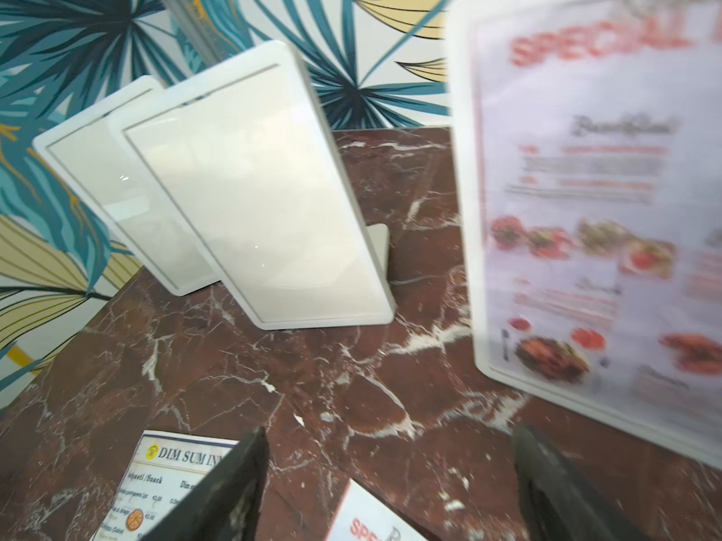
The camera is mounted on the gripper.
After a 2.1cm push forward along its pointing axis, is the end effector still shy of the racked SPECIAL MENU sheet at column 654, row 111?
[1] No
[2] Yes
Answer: 2
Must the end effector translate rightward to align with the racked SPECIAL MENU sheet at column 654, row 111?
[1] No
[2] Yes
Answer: 2
